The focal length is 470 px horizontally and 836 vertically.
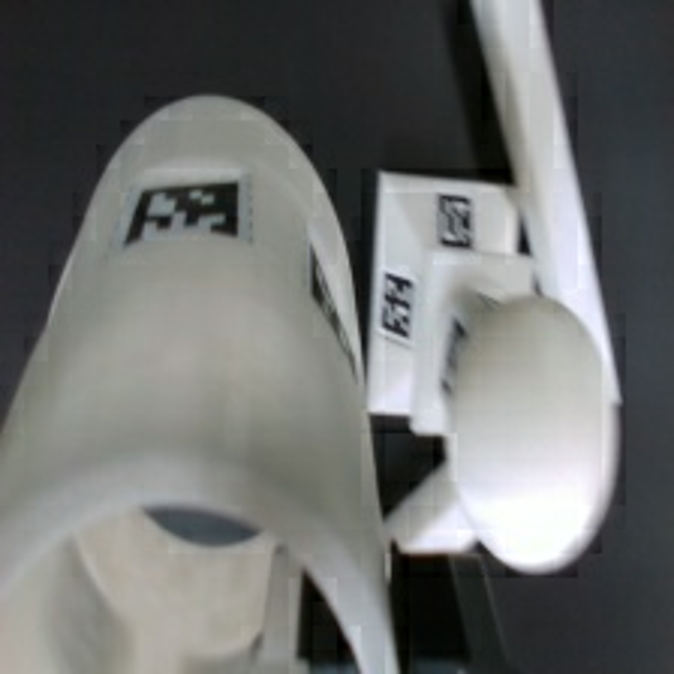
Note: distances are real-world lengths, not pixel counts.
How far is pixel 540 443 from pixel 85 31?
257mm

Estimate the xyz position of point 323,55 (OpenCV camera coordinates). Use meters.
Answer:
(-0.011, -0.090, 0.274)

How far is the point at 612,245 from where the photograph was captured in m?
0.308

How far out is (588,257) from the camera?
27.4 centimetres

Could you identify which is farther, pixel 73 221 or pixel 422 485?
pixel 422 485

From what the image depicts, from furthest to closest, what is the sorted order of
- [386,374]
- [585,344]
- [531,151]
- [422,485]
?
[422,485]
[386,374]
[531,151]
[585,344]

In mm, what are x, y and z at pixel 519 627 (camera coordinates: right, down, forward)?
(128, 121, 346)

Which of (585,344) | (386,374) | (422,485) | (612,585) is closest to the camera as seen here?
(585,344)

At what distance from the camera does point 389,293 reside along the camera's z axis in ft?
0.929

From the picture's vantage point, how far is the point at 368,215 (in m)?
0.291

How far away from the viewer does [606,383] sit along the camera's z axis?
16.9 centimetres

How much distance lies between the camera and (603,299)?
313 millimetres

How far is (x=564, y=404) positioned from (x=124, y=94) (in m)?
0.241

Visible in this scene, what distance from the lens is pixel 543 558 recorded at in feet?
0.558

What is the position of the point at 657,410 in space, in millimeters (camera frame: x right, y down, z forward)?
(218, 31, 330)

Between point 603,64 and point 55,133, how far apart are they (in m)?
0.322

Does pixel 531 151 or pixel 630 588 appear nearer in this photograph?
pixel 531 151

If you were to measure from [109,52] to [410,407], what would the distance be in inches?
8.18

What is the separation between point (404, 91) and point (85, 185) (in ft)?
0.614

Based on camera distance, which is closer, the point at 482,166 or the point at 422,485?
the point at 482,166

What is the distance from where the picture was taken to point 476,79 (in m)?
0.284

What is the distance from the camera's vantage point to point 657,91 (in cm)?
29.5

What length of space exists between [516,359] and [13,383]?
286mm
